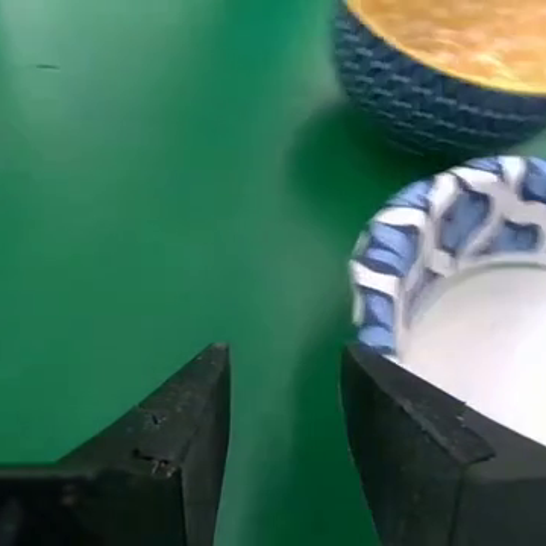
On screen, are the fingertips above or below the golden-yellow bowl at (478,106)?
Below.
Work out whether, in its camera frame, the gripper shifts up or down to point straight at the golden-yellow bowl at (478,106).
up
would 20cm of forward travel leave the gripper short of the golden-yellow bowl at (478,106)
No.
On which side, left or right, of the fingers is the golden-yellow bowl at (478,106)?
right
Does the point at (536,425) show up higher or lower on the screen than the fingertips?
Lower.
